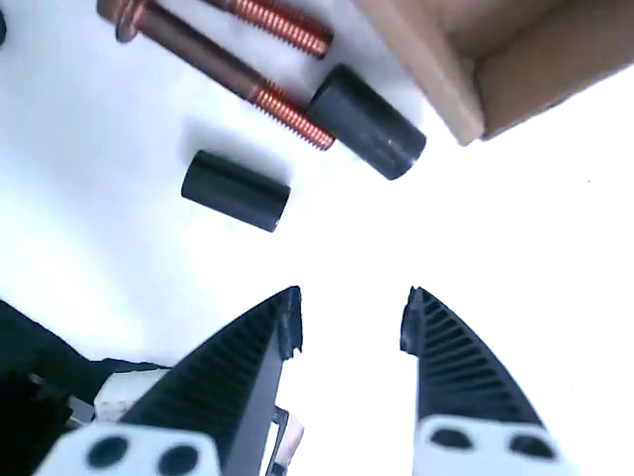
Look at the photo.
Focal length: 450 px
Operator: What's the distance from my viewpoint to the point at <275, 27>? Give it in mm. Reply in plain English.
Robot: Somewhere near 124 mm.
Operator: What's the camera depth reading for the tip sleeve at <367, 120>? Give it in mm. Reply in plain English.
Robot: Somewhere near 127 mm.
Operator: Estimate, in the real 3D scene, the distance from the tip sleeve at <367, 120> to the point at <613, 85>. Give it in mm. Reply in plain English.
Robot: Close to 72 mm.
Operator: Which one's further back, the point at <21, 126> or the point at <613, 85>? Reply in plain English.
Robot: That would be the point at <21, 126>.
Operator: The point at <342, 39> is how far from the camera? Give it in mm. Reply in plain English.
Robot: It's 132 mm away.
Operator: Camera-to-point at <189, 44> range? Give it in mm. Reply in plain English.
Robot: It's 126 mm away.
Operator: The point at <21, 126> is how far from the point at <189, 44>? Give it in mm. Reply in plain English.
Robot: Close to 79 mm.
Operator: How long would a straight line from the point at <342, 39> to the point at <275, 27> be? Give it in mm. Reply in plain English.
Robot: The distance is about 20 mm.
